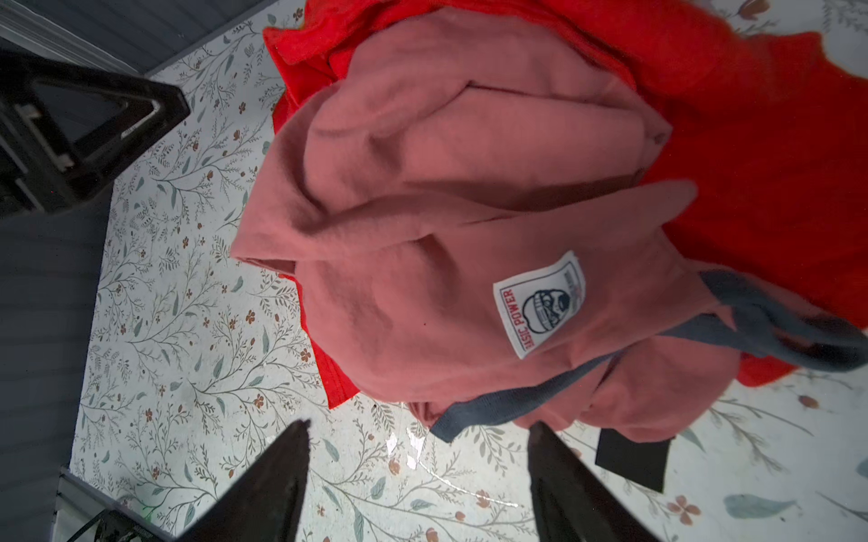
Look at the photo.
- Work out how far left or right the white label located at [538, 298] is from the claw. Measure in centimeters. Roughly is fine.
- Right 6 centimeters.
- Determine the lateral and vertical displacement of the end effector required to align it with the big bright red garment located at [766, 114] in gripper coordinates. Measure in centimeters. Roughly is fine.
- Right 20 centimeters, then up 8 centimeters.
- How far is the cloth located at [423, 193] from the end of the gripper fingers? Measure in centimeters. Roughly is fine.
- 10 centimeters.
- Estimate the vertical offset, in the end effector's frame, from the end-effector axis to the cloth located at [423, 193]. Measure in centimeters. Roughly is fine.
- Up 5 centimeters.
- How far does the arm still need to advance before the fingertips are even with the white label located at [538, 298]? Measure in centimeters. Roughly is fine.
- 5 centimeters.
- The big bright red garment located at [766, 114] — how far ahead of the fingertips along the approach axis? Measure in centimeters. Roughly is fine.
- 13 centimeters.
